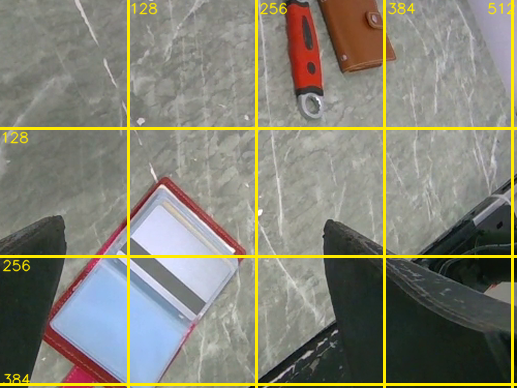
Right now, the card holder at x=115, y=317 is 22.4 cm from the gripper tips.
